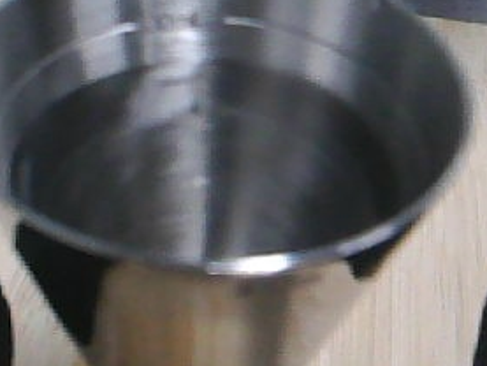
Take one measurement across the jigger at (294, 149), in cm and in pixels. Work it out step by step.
Physical size ≈ 4.5 cm
Opposite edges: (41, 287), (453, 64)
Size in pixels = √((453 - 41)² + (287 - 64)²) = 468 px
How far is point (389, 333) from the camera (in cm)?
19.9
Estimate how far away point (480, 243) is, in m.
0.223
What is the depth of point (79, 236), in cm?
6.9
